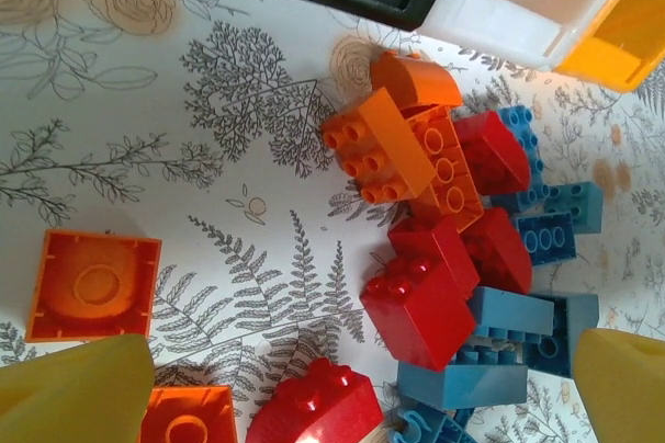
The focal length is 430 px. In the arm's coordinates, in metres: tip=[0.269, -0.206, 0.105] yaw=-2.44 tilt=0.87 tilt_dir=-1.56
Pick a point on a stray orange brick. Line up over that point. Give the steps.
Stray orange brick: pixel (93, 292)
Going straight down, the gripper lands at: (221, 316)
Gap right in the image ~ -0.046 m
Gap up in the image ~ 0.012 m
Image right, in the arm's axes = (cos(yaw), sin(yaw)) = (cos(-2.44), sin(-2.44)) = (-0.764, -0.645)
Image up, in the arm's axes = (-sin(yaw), cos(yaw)) = (0.645, -0.764)
Move = gap right * image right + gap up * image up = -0.046 * (-0.764, -0.645) + 0.012 * (0.645, -0.764) = (0.043, 0.021) m
New position = tip + move = (0.269, -0.206) + (0.043, 0.021) = (0.312, -0.185) m
Length of the move = sqrt(0.043**2 + 0.021**2) = 0.048 m
Lined up to begin with (within 0.02 m)? 0.048 >= 0.02, so no
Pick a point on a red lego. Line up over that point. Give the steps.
Red lego: pixel (318, 416)
Going straight down, the gripper lands at: (221, 316)
Gap right in the image ~ 0.026 m
Gap up in the image ~ -0.033 m
Image right, in the arm's axes = (cos(yaw), sin(yaw)) = (cos(-2.44), sin(-2.44)) = (-0.764, -0.645)
Image up, in the arm's axes = (-sin(yaw), cos(yaw)) = (0.645, -0.764)
Move = gap right * image right + gap up * image up = 0.026 * (-0.764, -0.645) + (-0.033) * (0.645, -0.764) = (-0.041, 0.008) m
New position = tip + move = (0.269, -0.206) + (-0.041, 0.008) = (0.228, -0.198) m
Length of the move = sqrt((-0.041)**2 + 0.008**2) = 0.042 m
Lined up to begin with (within 0.02 m)? 0.042 >= 0.02, so no
